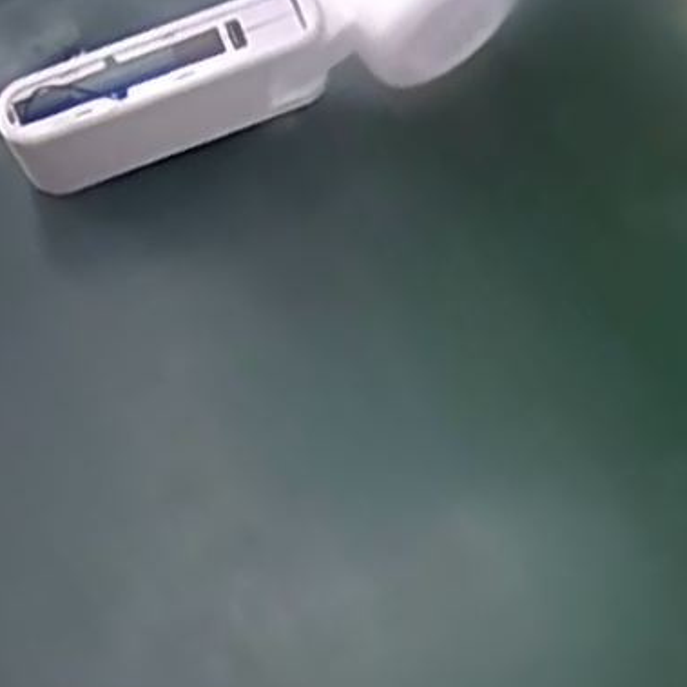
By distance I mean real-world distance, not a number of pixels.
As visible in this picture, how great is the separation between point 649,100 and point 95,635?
0.247m

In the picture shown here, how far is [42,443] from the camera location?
0.351 m

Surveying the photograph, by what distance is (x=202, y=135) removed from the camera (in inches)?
15.24

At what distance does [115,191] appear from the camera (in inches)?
15.41

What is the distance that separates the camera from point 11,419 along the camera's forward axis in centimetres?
35.4

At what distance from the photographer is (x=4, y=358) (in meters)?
0.365

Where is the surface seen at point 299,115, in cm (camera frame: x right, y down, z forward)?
(-1.4, -7.5, 40.0)

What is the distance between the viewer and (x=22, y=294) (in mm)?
377

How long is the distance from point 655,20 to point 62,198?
0.681 feet

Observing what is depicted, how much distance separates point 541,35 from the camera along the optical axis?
412mm

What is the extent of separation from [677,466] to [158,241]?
0.570ft

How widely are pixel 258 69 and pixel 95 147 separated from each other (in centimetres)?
5.5

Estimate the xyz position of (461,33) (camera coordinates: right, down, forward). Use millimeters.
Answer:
(38, -100, 392)

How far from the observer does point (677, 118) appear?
0.400 meters

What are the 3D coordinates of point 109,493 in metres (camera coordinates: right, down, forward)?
(-0.067, 0.043, 0.343)

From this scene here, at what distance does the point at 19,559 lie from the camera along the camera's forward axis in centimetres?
33.1

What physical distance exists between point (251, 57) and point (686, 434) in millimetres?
172
